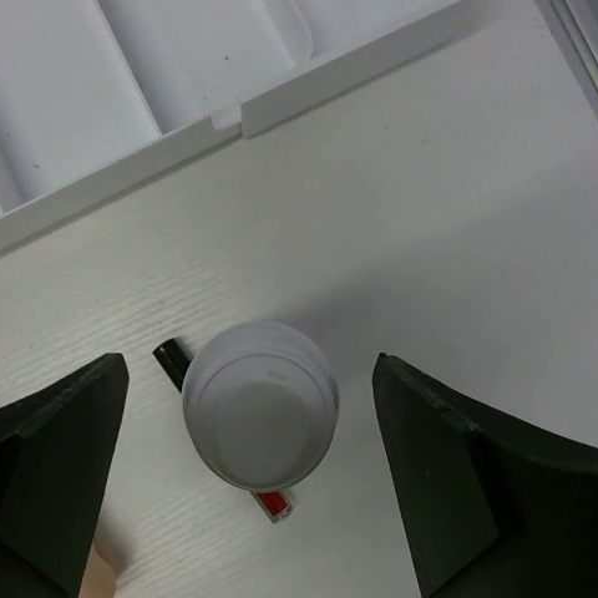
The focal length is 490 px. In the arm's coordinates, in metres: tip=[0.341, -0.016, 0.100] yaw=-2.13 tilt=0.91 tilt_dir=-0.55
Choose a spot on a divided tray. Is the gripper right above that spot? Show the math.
Divided tray: at (79, 189)
Spot straight below the gripper: (247, 365)
Error right in the image ≈ -0.081 m
Error up in the image ≈ 0.075 m
Image right, in the arm's axes = (cos(yaw), sin(yaw)) = (cos(-2.13), sin(-2.13)) = (-0.531, -0.848)
Image up, in the arm's axes = (-sin(yaw), cos(yaw)) = (0.848, -0.531)
Move = error right * image right + error up * image up = -0.081 * (-0.531, -0.848) + 0.075 * (0.848, -0.531) = (0.107, 0.029) m
New position = tip + move = (0.341, -0.016) + (0.107, 0.029) = (0.448, 0.013) m
Length of the move = sqrt(0.107^2 + 0.029^2) = 0.111 m
Lined up (within 0.02 m)? 0.111 >= 0.02, so no
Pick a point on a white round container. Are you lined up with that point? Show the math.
White round container: at (258, 404)
Spot straight below the gripper: (247, 365)
Error right in the image ≈ 0.003 m
Error up in the image ≈ -0.004 m
Image right, in the arm's axes = (cos(yaw), sin(yaw)) = (cos(-2.13), sin(-2.13)) = (-0.531, -0.848)
Image up, in the arm's axes = (-sin(yaw), cos(yaw)) = (0.848, -0.531)
Move = error right * image right + error up * image up = 0.003 * (-0.531, -0.848) + (-0.004) * (0.848, -0.531) = (-0.005, 0.000) m
New position = tip + move = (0.341, -0.016) + (-0.005, 0.000) = (0.336, -0.016) m
Length of the move = sqrt((-0.005)^2 + 0.000^2) = 0.005 m
Lined up (within 0.02 m)? 0.005 < 0.02, so yes
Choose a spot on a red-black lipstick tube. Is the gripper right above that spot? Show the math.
Red-black lipstick tube: at (171, 359)
Spot straight below the gripper: (247, 365)
Error right in the image ≈ -0.040 m
Error up in the image ≈ -0.005 m
Image right, in the arm's axes = (cos(yaw), sin(yaw)) = (cos(-2.13), sin(-2.13)) = (-0.531, -0.848)
Image up, in the arm's axes = (-sin(yaw), cos(yaw)) = (0.848, -0.531)
Move = error right * image right + error up * image up = -0.040 * (-0.531, -0.848) + (-0.005) * (0.848, -0.531) = (0.017, 0.037) m
New position = tip + move = (0.341, -0.016) + (0.017, 0.037) = (0.358, 0.021) m
Length of the move = sqrt(0.017^2 + 0.037^2) = 0.041 m
Lined up (within 0.02 m)? 0.041 >= 0.02, so no
